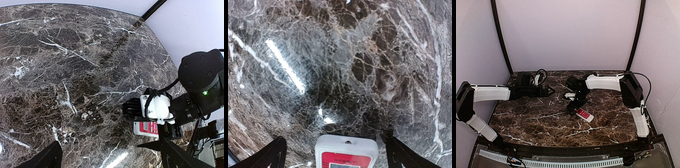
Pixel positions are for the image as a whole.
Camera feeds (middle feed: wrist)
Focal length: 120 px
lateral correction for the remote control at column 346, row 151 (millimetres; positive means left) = -7
